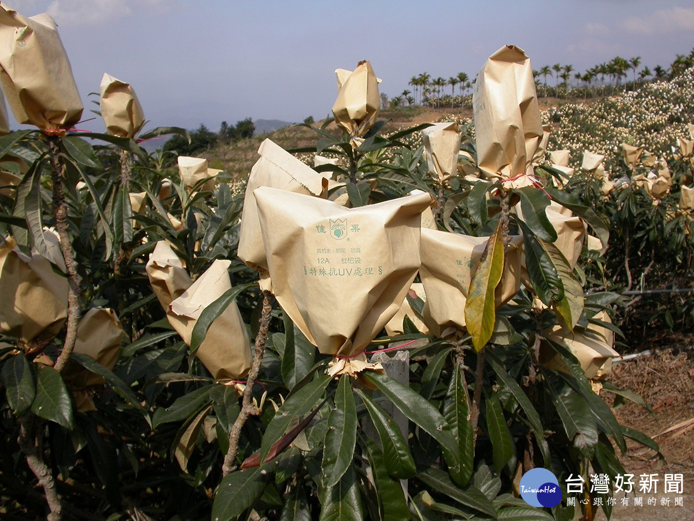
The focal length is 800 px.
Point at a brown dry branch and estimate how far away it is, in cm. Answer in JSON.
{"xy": [248, 390], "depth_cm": 125.9}
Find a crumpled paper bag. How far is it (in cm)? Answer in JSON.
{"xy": [340, 264], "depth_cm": 105.4}
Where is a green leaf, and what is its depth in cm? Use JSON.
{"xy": [484, 290], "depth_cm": 119.6}
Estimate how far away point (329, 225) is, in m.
1.053
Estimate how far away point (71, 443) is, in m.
1.418
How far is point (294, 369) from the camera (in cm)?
127.3
